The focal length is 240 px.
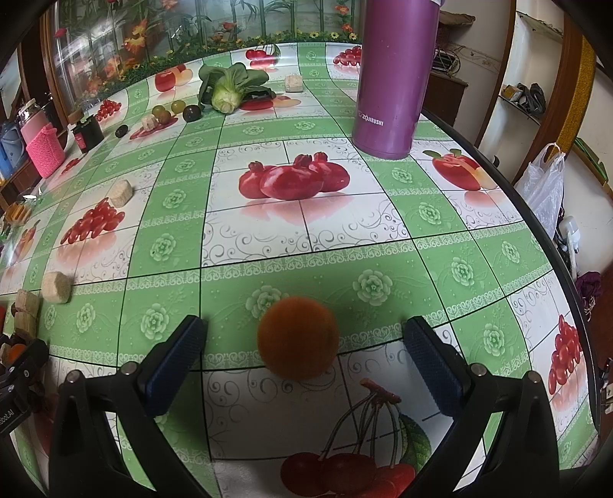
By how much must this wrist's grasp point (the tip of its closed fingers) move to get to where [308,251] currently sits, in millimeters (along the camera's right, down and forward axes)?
(1, -37, 9)

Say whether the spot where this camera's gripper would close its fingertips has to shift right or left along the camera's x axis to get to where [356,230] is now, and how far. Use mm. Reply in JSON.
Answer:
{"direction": "right", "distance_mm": 32}

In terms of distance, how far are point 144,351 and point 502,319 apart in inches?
8.45

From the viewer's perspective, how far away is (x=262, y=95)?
0.30 m

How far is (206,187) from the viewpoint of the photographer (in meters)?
0.17

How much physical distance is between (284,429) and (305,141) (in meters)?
0.23

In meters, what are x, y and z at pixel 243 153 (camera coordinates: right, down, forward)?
(-0.057, -0.094, 0.203)

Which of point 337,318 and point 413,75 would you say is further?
point 413,75

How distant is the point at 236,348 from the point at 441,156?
0.866ft

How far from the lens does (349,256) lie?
0.448 ft

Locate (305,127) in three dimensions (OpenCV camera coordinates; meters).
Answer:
(0.002, -0.140, 0.237)

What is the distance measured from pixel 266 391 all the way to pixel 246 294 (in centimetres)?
5.2

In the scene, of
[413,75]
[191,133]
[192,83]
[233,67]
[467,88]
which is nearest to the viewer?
[413,75]

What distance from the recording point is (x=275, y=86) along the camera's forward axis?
0.35 meters

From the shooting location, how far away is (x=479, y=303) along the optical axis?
11.5 cm

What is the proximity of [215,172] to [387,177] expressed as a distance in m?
0.15

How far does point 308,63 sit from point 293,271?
0.46m

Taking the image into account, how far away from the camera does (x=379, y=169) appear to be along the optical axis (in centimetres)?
19.0

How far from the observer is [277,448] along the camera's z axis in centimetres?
7.5

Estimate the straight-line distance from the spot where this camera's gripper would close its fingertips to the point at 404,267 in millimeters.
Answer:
64

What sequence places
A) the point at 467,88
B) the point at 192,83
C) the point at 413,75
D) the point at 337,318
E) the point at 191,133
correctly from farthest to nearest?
the point at 467,88, the point at 192,83, the point at 191,133, the point at 413,75, the point at 337,318

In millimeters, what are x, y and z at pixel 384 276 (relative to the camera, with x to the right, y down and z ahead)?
(46, 13, 128)

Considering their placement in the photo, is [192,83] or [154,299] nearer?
[154,299]

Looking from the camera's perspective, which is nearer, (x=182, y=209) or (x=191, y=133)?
(x=182, y=209)

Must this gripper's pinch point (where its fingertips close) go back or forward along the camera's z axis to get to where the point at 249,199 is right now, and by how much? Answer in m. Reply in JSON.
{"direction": "forward", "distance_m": 0.035}

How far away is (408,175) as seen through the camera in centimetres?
18.8

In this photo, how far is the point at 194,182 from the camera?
178mm
